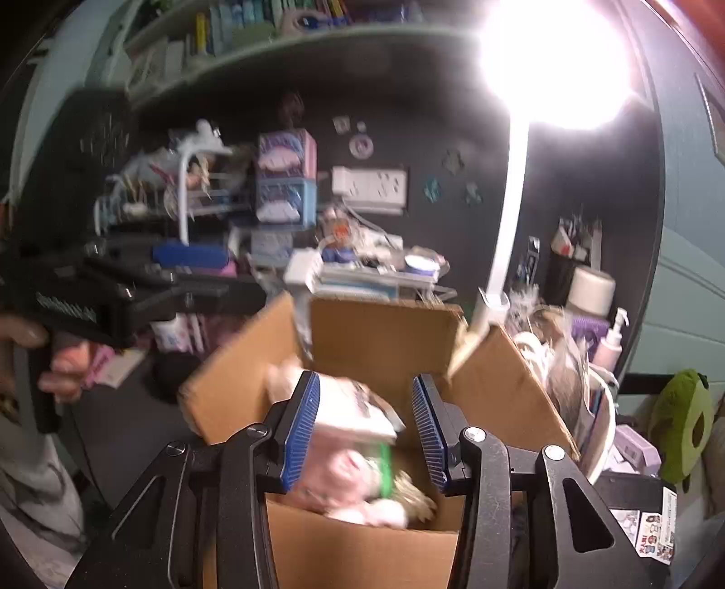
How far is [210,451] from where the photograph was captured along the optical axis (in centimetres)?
6.5

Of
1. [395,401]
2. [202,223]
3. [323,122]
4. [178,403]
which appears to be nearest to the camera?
[395,401]

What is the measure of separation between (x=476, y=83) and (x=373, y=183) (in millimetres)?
309

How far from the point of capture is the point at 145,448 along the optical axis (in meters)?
0.231

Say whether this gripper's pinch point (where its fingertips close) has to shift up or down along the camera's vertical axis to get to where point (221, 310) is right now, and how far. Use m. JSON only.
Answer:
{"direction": "up", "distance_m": 0.036}

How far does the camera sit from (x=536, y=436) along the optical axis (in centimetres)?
11.4

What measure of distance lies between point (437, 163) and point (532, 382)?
487 mm

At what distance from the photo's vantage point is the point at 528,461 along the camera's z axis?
0.065m

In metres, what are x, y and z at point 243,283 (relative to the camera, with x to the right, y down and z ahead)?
(-0.054, -0.011, 0.119)

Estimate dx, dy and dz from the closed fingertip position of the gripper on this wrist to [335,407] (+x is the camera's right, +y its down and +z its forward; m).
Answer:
(-0.021, 0.037, 0.068)

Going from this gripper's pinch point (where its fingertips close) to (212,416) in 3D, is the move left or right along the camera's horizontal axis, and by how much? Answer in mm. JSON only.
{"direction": "left", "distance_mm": 79}

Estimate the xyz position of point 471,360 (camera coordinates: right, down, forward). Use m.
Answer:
(0.090, 0.043, 0.216)

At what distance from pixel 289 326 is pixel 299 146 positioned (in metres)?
0.342

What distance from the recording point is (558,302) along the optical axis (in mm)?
450

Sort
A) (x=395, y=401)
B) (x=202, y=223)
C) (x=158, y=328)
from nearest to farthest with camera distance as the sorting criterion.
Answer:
(x=395, y=401) < (x=158, y=328) < (x=202, y=223)

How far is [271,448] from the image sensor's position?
0.222 ft

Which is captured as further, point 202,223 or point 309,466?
point 202,223

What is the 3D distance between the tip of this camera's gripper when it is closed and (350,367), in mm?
128

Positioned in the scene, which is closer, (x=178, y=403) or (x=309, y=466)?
(x=309, y=466)

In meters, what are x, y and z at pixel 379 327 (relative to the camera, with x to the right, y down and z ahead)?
(0.015, 0.016, 0.235)

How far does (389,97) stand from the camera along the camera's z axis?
45.3cm

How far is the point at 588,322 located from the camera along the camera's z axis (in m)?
0.346

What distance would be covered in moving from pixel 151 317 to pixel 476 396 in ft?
0.655

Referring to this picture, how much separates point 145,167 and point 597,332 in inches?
34.71

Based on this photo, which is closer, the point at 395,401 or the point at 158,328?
the point at 395,401

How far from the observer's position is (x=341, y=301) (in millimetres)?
232

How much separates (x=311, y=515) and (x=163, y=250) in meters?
0.196
